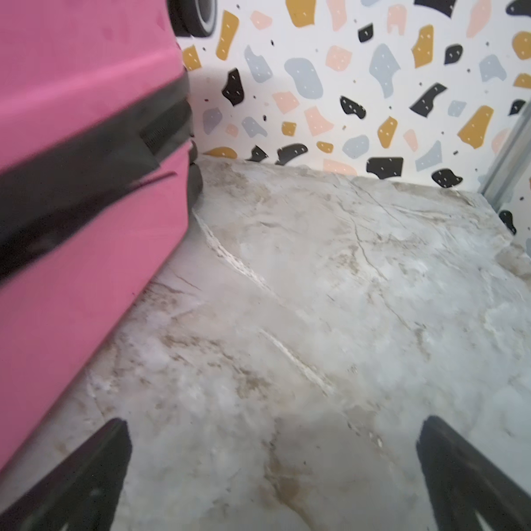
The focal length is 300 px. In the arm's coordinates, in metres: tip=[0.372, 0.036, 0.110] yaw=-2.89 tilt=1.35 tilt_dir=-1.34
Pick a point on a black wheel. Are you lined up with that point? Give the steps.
Black wheel: at (197, 21)
Where the gripper would land, going straight down: (258, 517)
Error right in the image ~ -0.076 m
Error up in the image ~ 0.264 m
Image right, in the arm's axes = (cos(yaw), sin(yaw)) = (cos(-2.89), sin(-2.89)) = (-0.969, -0.249)
Image up, in the arm's axes = (-sin(yaw), cos(yaw)) = (0.249, -0.969)
Move = error right * image right + error up * image up = -0.076 * (-0.969, -0.249) + 0.264 * (0.249, -0.969) = (0.139, -0.237) m
Goal = tip + move = (0.372, 0.036) + (0.139, -0.237) = (0.511, -0.201) m
Distance to move = sqrt(0.139**2 + (-0.237)**2) = 0.275 m
Lined up (within 0.02 m)? 0.275 >= 0.02, so no
